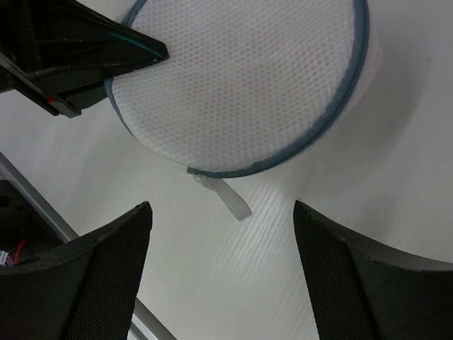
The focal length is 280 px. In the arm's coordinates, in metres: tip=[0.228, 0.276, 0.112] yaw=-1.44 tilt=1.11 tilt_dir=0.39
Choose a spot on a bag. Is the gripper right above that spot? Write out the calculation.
Bag: pixel (248, 78)
Going straight down, the gripper lands at: (277, 213)
Offset right in the picture ~ 0.014 m (measured in the arm's xy plane; from this camera angle, the point appears left of the landing spot)
Offset up in the picture ~ 0.077 m
Picture right, in the arm's axes = (cos(yaw), sin(yaw)) = (cos(-1.44), sin(-1.44)) = (0.130, -0.991)
Picture up, in the arm's axes = (-sin(yaw), cos(yaw)) = (0.991, 0.130)
Move = offset right * picture right + offset up * picture up = 0.014 * (0.130, -0.991) + 0.077 * (0.991, 0.130) = (0.078, -0.004) m
New position = tip + move = (0.228, 0.276) + (0.078, -0.004) = (0.306, 0.272) m
Length of the move = sqrt(0.078**2 + (-0.004)**2) = 0.078 m
Lined up (within 0.02 m)? 0.078 >= 0.02, so no
